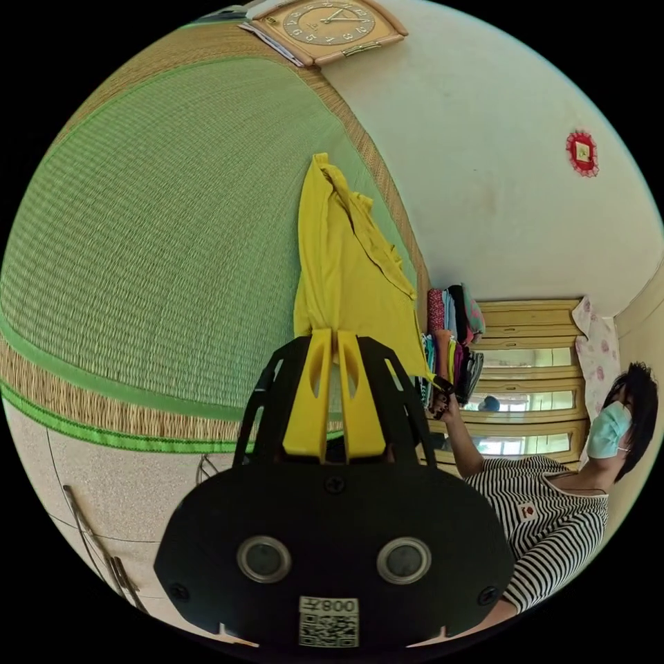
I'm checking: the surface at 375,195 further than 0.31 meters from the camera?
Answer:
Yes
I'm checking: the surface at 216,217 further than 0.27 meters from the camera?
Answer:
No
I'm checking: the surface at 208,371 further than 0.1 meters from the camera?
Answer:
Yes
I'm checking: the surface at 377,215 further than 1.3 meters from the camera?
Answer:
No
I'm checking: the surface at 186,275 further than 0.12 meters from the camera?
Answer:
Yes
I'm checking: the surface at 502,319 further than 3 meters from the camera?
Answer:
No
